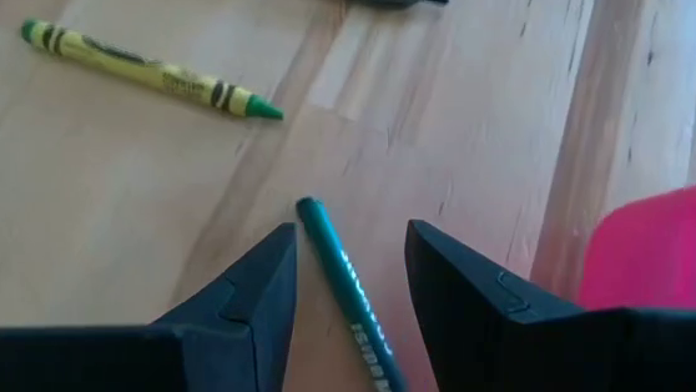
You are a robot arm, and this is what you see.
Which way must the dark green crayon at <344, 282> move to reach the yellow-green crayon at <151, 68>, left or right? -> left
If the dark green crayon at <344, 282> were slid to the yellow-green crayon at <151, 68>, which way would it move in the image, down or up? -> up
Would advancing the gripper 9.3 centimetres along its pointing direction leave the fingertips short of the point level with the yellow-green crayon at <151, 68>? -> nope
